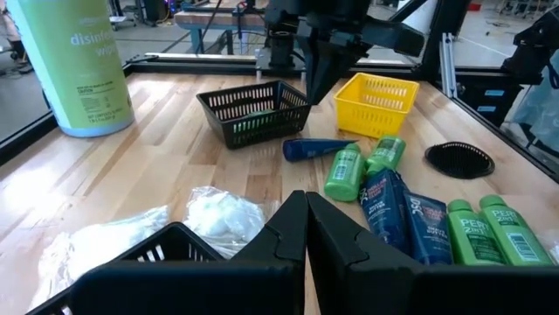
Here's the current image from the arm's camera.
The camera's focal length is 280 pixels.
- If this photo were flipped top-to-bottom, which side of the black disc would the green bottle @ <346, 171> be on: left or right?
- Left.
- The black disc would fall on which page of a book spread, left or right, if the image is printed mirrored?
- Left.
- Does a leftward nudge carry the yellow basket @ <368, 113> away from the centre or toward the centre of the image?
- Toward the centre.
